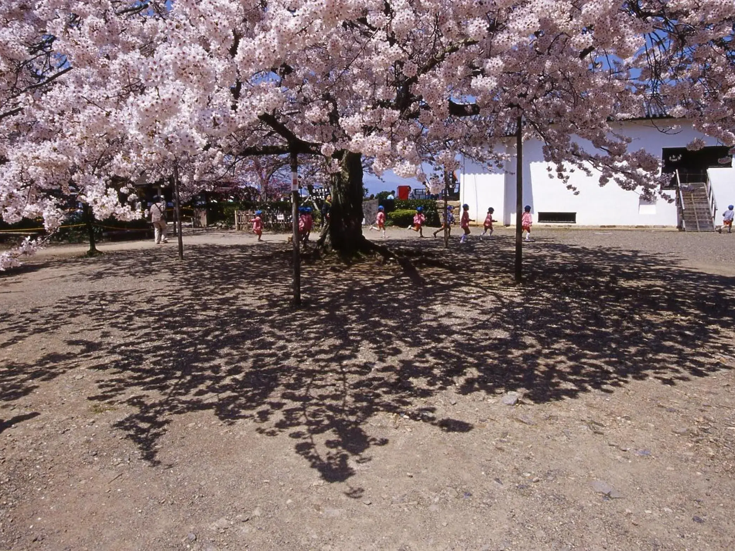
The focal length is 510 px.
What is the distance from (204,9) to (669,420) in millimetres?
5917

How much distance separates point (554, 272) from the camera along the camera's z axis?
11.6m

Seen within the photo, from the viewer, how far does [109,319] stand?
315 inches

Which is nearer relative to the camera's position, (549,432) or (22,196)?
(549,432)

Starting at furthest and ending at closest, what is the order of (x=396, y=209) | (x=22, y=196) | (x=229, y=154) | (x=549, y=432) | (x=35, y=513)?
(x=396, y=209)
(x=229, y=154)
(x=22, y=196)
(x=549, y=432)
(x=35, y=513)

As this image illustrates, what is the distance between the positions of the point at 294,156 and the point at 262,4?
208 cm

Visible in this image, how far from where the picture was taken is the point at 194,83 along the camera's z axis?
180 inches

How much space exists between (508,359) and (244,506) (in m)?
3.67

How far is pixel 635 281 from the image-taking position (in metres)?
10.8

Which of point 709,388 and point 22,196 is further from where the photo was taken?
point 22,196

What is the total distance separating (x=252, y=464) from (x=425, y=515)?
1.38 meters

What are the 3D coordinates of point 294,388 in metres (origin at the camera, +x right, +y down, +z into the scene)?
(-0.75, 1.16, 5.24)

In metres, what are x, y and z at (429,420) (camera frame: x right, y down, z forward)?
(0.55, 1.28, 4.54)

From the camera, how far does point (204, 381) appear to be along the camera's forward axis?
545 cm

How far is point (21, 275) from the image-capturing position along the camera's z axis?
12909 mm

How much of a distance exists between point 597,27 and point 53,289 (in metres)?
10.9

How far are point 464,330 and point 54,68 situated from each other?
7.90m

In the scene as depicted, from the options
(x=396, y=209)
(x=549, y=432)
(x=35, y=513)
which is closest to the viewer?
(x=35, y=513)

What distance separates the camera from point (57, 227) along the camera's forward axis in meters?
6.62

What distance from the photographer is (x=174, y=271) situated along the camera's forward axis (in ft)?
41.8

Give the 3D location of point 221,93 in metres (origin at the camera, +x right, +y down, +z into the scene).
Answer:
(-1.53, -1.91, 5.36)

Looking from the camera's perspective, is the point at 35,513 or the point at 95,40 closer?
the point at 35,513

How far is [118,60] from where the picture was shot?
19.9 feet
